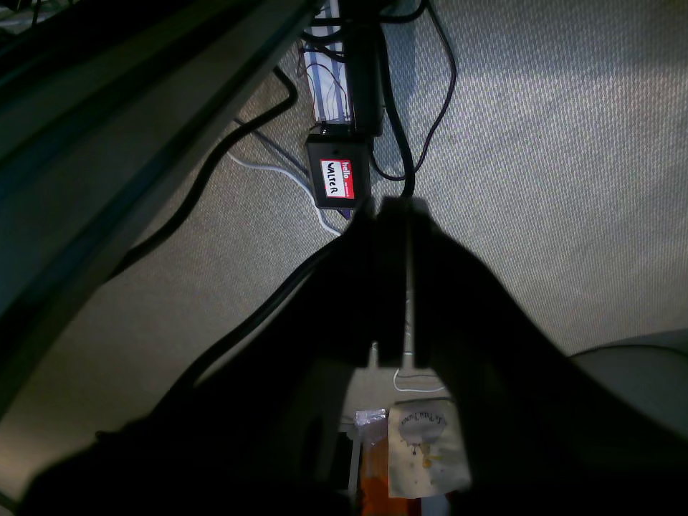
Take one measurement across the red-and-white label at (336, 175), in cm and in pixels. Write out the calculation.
Real span ≈ 6.1 cm
Endpoints: (335, 159), (339, 198)
Span in the image = √((339 − 335)² + (198 − 159)²) = 39 px
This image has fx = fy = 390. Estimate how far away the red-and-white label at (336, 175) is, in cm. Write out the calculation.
Depth = focal length × real span / span in the image = 390 × 6.1 / 39 = 61.0 cm
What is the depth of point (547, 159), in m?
0.64
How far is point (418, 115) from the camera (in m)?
0.60
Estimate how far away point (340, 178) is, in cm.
59.8
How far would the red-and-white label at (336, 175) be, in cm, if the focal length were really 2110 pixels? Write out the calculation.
Depth = focal length × real span / span in the image = 2110 × 6.1 / 39 = 330.0 cm
